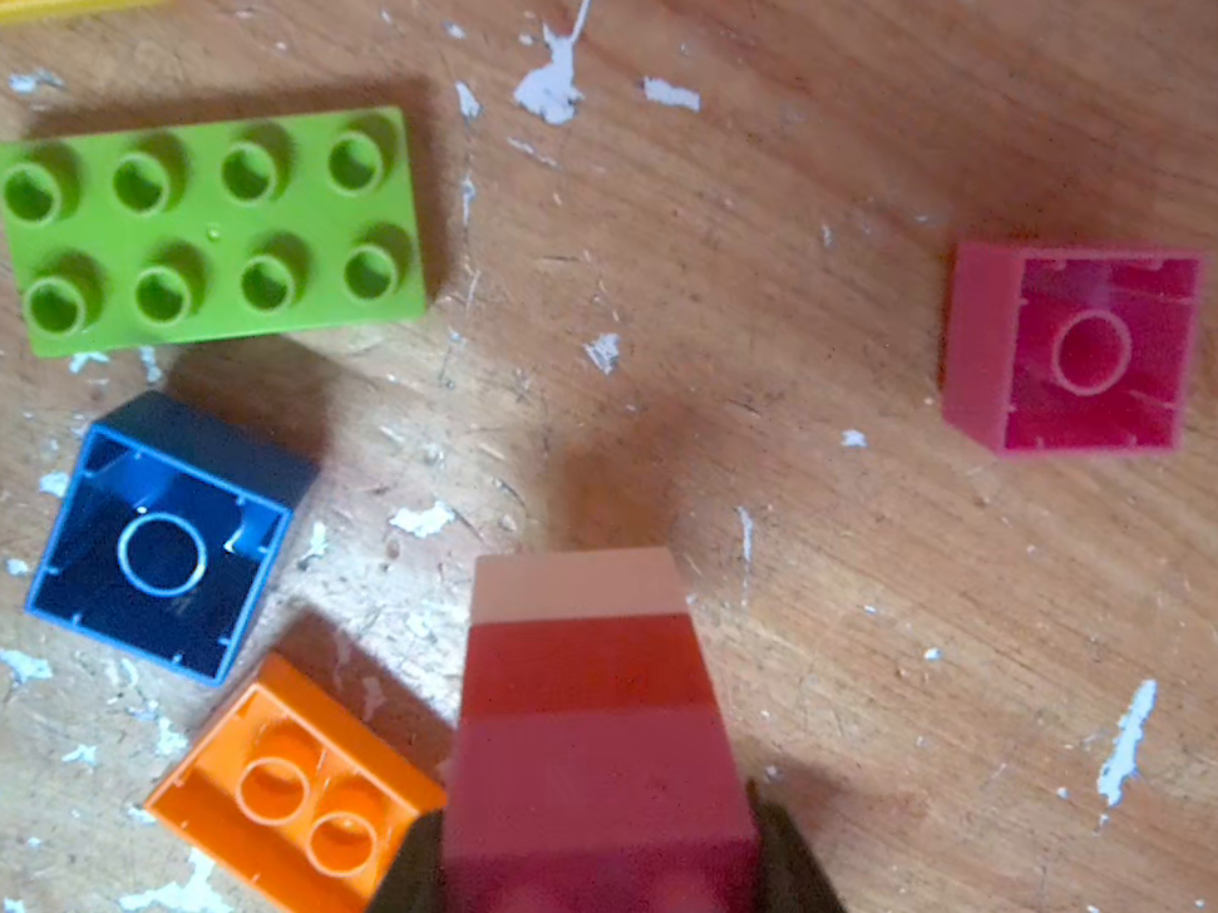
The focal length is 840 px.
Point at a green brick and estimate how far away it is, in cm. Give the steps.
Pixel: (221, 228)
Endpoints: (11, 251), (414, 208)
Span in pixels = sqrt((414 - 11)**2 + (251 - 208)**2) = 405 px
Real span ~ 6.4 cm
Depth = focal length * real span / span in pixels = 840 * 6.4 / 405 = 13.3 cm
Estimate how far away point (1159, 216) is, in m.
0.157
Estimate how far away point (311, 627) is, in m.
0.160
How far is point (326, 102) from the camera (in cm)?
14.2
